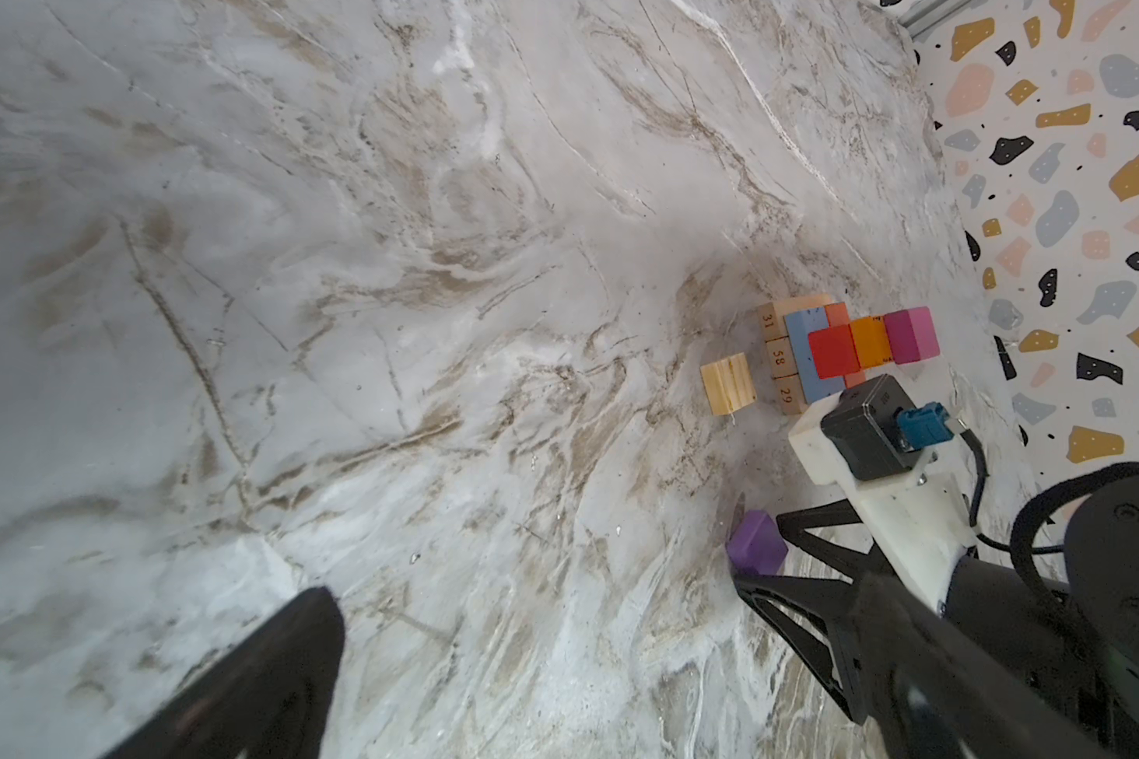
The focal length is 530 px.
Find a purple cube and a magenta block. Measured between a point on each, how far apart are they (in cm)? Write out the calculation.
Purple cube: pixel (758, 548), depth ≈ 31.2 cm
Magenta block: pixel (908, 324), depth ≈ 32.0 cm
Gap in the image plane ≈ 15.5 cm
Depth gap = 32.0 - 31.2 = 0.8 cm
Total distance = sqrt(gap in the image plane^2 + depth gap^2) = sqrt(15.5^2 + 0.8^2) = 15.5 cm
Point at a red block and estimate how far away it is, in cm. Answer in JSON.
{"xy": [830, 344], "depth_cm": 34.5}
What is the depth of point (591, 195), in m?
0.314
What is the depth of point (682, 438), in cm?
31.3
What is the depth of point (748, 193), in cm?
40.8
